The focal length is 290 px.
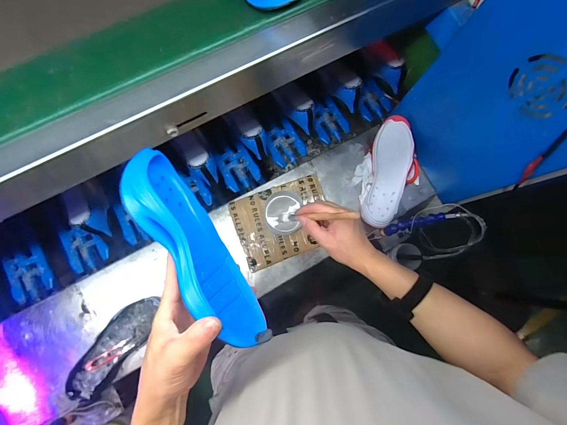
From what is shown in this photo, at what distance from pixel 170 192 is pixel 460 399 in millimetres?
375

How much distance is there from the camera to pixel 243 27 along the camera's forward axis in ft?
1.216

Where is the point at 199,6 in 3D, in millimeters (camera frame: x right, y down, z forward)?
(-110, -269, 376)

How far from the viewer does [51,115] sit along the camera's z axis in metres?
0.339

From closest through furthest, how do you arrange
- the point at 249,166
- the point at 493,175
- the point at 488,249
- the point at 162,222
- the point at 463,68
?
the point at 162,222
the point at 463,68
the point at 493,175
the point at 249,166
the point at 488,249

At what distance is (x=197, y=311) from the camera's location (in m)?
0.291

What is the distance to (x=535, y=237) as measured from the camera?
1302 mm

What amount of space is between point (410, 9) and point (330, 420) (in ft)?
1.754

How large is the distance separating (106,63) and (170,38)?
0.086m

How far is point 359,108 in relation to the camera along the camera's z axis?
847 millimetres

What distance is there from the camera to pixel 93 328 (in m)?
0.669

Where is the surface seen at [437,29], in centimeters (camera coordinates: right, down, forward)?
(28.8, -34.3, 53.9)

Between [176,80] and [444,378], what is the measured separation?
18.08 inches

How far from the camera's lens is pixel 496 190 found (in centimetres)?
64.8

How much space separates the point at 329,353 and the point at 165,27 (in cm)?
46.0

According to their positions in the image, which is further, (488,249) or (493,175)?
(488,249)

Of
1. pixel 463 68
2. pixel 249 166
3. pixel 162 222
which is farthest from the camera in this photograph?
pixel 249 166

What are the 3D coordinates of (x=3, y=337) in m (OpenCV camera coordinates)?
(-0.644, 0.289, 0.664)

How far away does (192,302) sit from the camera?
293mm

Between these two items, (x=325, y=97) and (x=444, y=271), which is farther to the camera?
(x=444, y=271)

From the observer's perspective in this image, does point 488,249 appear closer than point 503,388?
No

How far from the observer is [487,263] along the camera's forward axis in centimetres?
164.5

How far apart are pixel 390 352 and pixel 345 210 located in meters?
0.207
